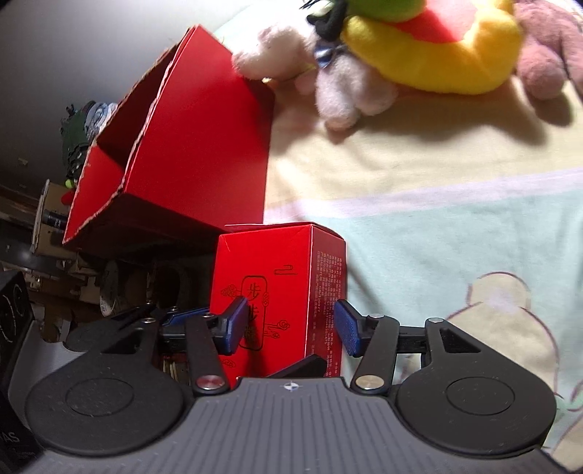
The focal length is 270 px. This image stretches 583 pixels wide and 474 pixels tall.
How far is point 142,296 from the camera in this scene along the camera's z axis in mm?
262

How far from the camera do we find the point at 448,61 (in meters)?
0.137

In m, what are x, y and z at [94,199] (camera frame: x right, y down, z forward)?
(-0.319, -0.058, 0.349)

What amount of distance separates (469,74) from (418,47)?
42mm

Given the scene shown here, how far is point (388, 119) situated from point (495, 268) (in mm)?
137

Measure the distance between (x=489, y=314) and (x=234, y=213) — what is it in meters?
0.195

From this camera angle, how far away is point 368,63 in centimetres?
17.4

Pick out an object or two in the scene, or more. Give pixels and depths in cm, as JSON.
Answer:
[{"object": "large open red carton", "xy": [203, 146], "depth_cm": 19.5}, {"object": "pastel sheet", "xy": [437, 219], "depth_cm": 15.6}]

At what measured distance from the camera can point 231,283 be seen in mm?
135

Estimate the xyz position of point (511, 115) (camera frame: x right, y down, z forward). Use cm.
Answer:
(15.9, -8.8, 13.5)

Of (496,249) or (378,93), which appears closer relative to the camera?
(496,249)

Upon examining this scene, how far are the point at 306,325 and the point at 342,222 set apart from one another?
101 mm

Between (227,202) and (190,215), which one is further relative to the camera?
(227,202)

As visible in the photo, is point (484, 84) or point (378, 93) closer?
point (484, 84)

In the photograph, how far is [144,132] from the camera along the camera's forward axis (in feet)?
0.498

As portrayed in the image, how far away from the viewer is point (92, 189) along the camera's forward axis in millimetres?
345

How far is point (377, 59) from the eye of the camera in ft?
0.520

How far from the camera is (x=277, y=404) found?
4.9 centimetres
